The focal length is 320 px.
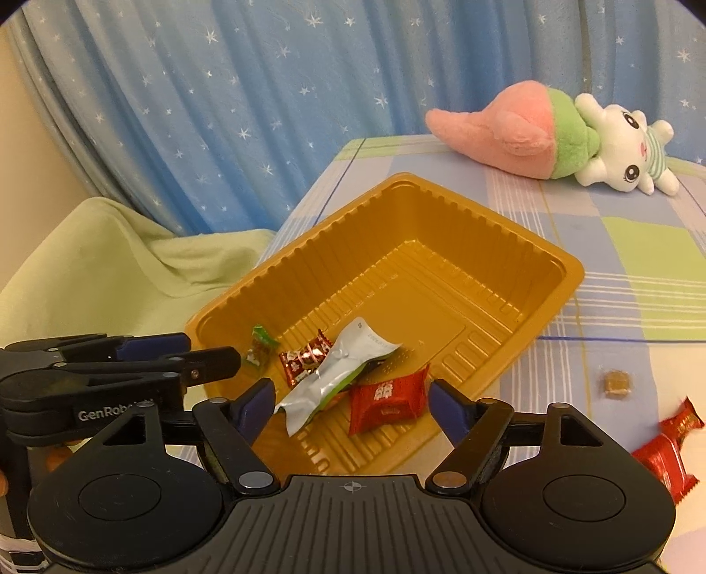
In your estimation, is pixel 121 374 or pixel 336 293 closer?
pixel 121 374

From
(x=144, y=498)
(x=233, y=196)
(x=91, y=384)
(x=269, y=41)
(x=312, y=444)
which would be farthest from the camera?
(x=233, y=196)

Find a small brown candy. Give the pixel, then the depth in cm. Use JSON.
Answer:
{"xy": [617, 382], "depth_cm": 18.9}

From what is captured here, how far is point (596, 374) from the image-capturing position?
0.21 m

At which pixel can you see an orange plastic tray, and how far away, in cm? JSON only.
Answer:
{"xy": [521, 247], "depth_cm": 23.4}

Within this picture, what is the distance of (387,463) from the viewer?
160 mm

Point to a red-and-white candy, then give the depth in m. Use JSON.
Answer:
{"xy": [305, 360], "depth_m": 0.274}

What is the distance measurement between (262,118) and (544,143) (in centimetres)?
60.4

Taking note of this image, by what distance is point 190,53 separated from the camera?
0.51 meters

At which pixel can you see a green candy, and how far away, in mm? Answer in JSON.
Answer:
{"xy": [260, 349], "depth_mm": 292}

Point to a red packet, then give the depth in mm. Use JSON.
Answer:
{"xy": [388, 400], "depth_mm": 217}

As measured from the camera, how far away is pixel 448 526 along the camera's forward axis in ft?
0.14

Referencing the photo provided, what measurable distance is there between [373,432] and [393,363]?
61 millimetres

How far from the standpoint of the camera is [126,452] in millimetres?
56

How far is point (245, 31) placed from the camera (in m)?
0.48

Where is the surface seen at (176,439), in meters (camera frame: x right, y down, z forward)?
(-0.050, 0.038, 0.079)

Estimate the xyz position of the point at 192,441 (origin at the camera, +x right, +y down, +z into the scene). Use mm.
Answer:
(-45, 38, 80)

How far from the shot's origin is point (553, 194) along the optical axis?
1.148ft

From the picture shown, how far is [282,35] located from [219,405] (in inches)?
27.26

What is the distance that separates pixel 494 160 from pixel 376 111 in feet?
1.00

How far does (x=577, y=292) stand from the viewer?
25.8 cm

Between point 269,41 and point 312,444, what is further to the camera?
point 269,41

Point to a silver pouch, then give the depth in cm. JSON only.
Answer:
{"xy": [340, 371], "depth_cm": 24.9}
